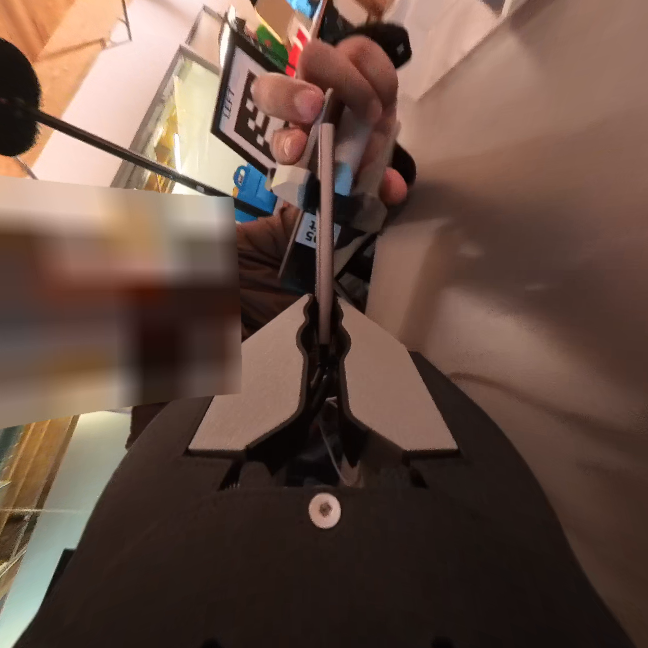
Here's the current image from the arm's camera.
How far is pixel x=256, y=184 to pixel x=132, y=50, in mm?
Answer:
Approximately 3582 mm.
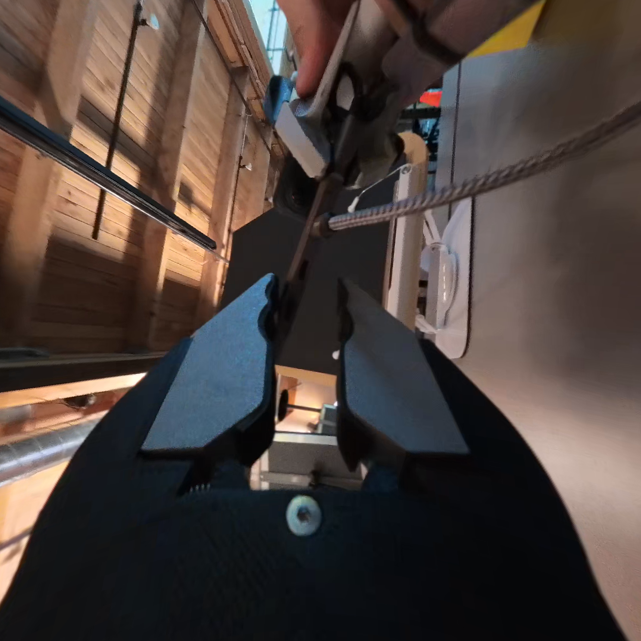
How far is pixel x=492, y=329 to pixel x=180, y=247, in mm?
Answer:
Approximately 4277 mm.
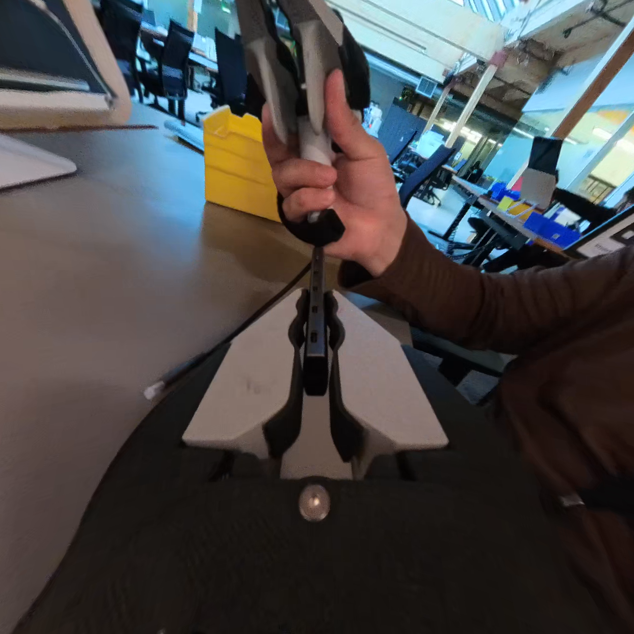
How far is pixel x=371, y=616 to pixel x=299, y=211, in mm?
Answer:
Approximately 221 mm.
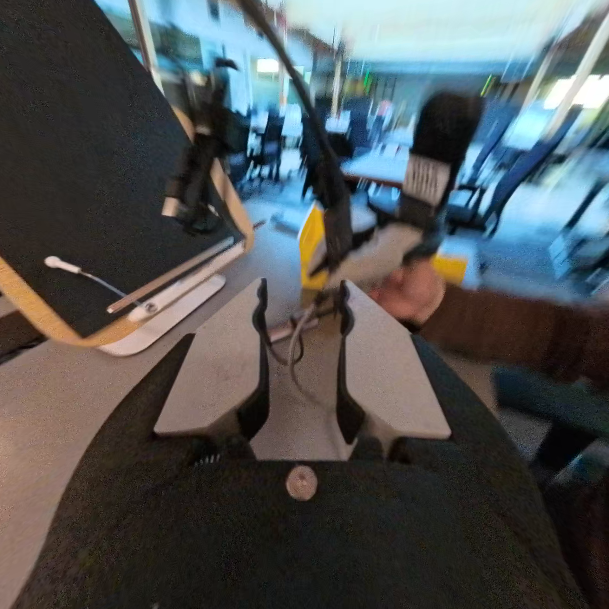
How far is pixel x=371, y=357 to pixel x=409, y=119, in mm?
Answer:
Approximately 6373 mm.
